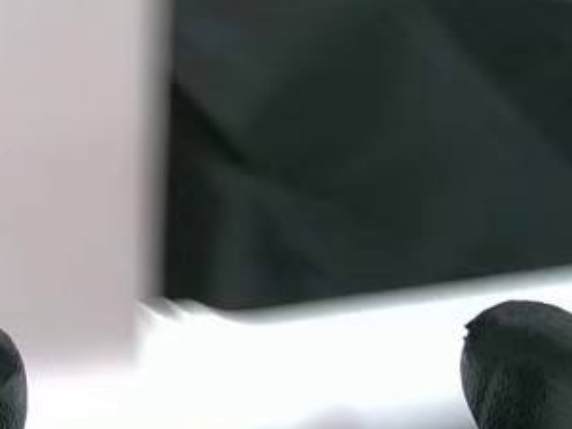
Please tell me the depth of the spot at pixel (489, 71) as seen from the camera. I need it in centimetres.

32.8 cm.

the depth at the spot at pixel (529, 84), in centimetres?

32.4 cm.

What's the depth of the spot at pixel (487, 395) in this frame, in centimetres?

10.0 cm.

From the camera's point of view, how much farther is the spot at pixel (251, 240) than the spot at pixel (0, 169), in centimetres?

12.9 cm.

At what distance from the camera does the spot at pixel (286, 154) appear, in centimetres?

26.5 cm.

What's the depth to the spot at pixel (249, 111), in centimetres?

28.4 cm.

